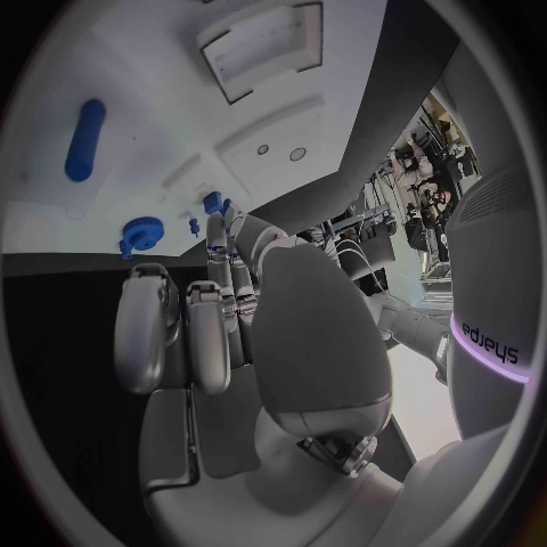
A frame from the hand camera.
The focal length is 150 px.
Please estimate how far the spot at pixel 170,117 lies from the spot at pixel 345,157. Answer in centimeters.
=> Looks like 26.3 centimeters.
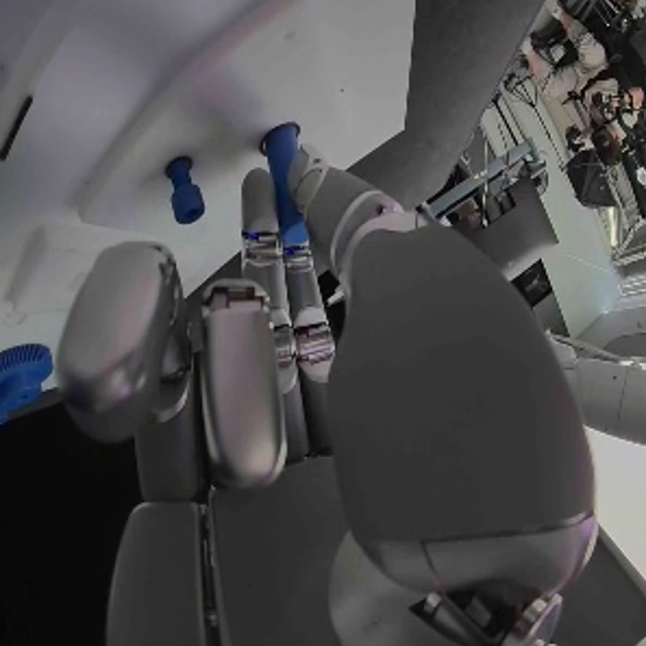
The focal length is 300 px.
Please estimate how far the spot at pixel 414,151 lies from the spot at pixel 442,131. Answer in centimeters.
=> Looks like 3.8 centimeters.
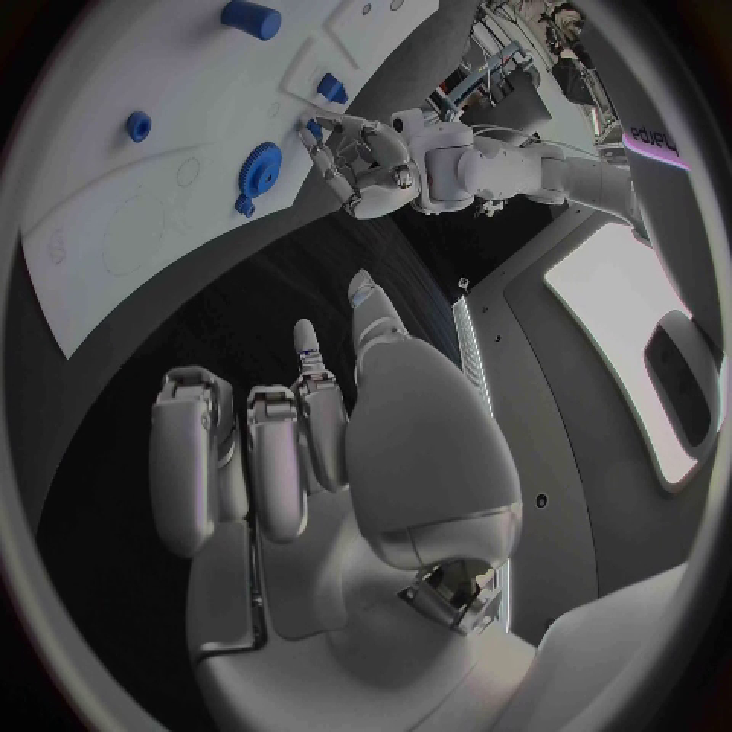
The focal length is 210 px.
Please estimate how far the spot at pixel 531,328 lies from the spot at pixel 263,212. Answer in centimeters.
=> Looks like 265.0 centimeters.
